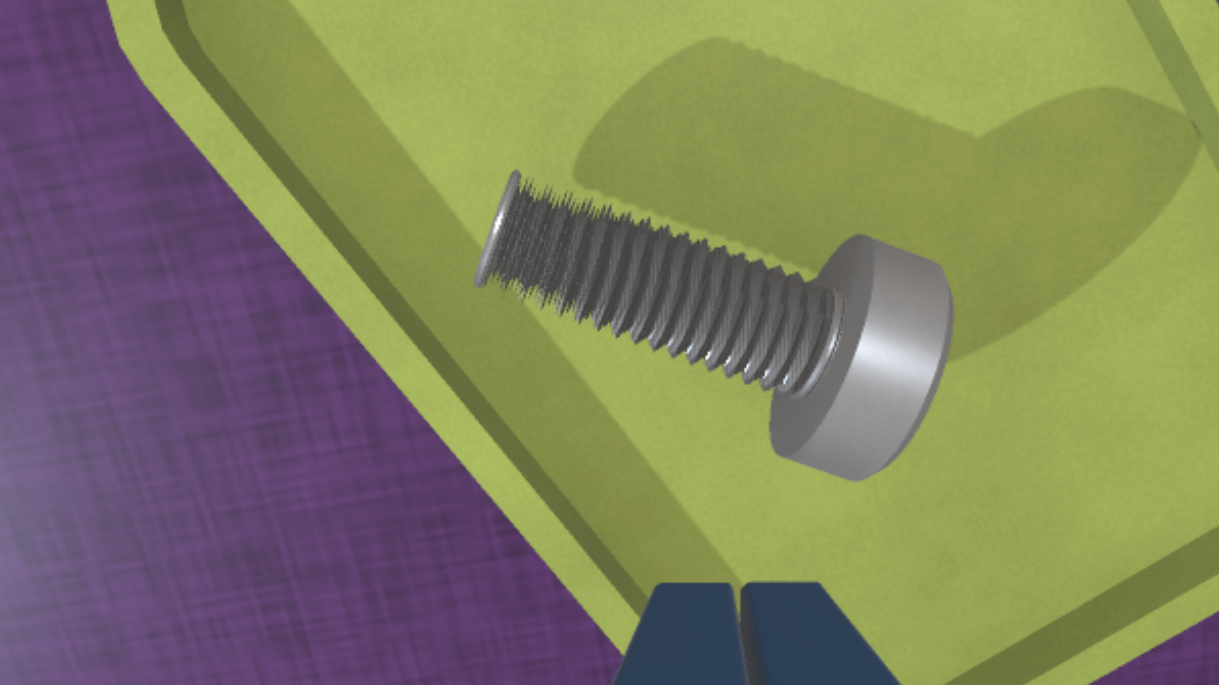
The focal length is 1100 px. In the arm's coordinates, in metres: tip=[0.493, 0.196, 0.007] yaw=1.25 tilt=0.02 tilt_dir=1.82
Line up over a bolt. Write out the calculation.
Bolt: at (749, 320)
Going straight down, the gripper lands at: (682, 361)
Error right in the image ≈ 0.009 m
Error up in the image ≈ 0.015 m
Image right, in the arm's axes = (cos(yaw), sin(yaw)) = (cos(1.25), sin(1.25)) = (0.315, 0.949)
Image up, in the arm's axes = (-sin(yaw), cos(yaw)) = (-0.949, 0.315)
Move = error right × image right + error up × image up = 0.009 × (0.315, 0.949) + 0.015 × (-0.949, 0.315) = (-0.011, 0.013) m
Goal = tip + move = (0.493, 0.196) + (-0.011, 0.013) = (0.482, 0.209) m
Length of the move = √((-0.011)² + 0.013²) = 0.017 m
Lined up before moving (within 0.02 m)? 0.017 < 0.02, so yes
